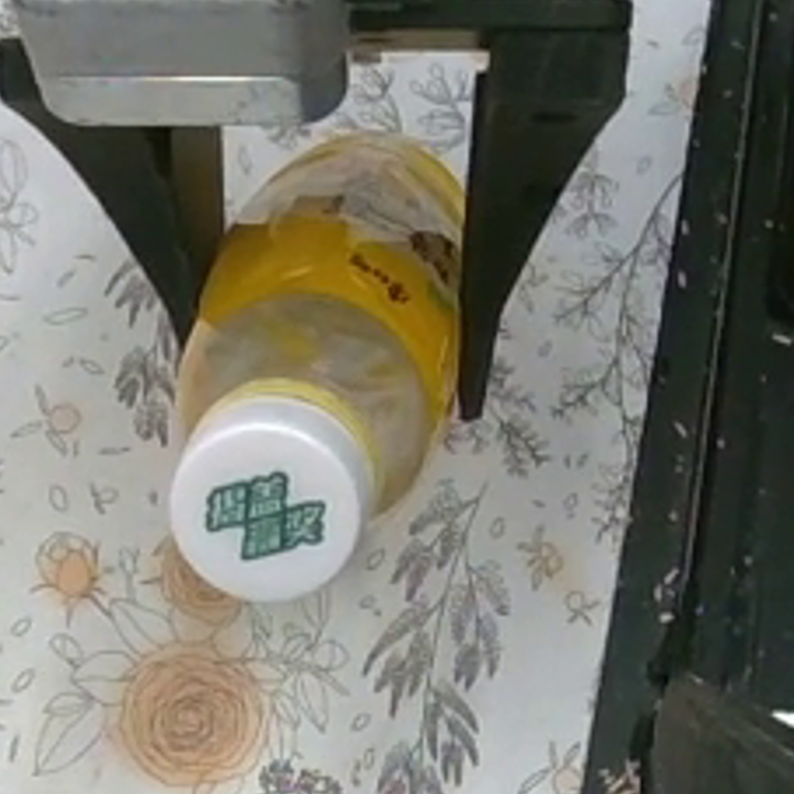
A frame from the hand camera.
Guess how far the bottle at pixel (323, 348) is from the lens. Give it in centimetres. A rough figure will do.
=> ~23 centimetres.
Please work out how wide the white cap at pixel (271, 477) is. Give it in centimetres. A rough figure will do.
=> ~3 centimetres.
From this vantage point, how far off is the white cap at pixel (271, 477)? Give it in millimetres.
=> ~204 millimetres.
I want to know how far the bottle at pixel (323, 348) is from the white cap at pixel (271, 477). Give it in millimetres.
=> ~37 millimetres.
